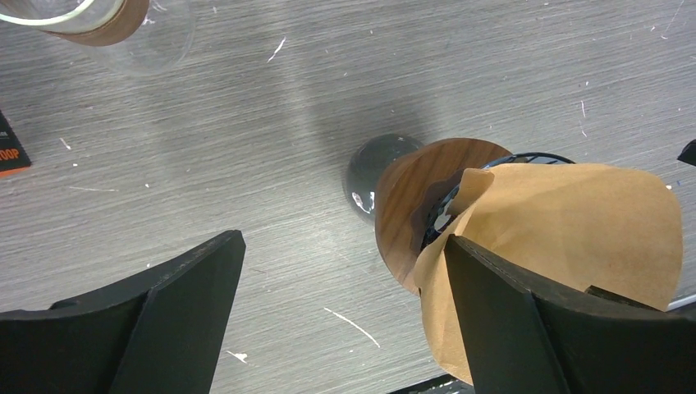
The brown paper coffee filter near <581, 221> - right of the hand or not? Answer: Yes.
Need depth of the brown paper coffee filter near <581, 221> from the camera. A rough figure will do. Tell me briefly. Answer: Around 6 in.
